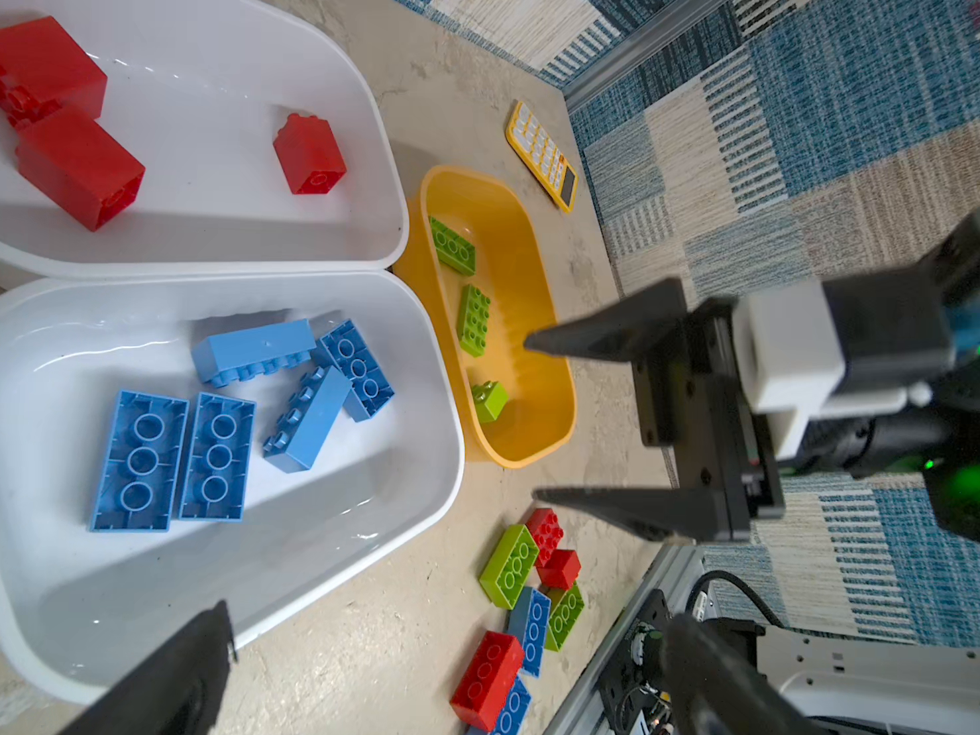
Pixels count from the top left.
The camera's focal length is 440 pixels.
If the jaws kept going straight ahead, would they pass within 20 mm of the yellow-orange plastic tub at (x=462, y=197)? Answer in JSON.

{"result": false}

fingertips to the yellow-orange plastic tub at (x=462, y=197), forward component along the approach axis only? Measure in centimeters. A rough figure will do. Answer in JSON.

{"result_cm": 39}

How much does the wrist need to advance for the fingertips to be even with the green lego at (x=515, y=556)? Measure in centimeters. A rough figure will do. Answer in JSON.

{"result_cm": 24}

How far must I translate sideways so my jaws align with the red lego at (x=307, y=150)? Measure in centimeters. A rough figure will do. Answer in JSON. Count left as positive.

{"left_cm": 9}

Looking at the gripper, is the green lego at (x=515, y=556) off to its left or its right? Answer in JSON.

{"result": "right"}

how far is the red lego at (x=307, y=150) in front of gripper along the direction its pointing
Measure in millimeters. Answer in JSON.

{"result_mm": 288}

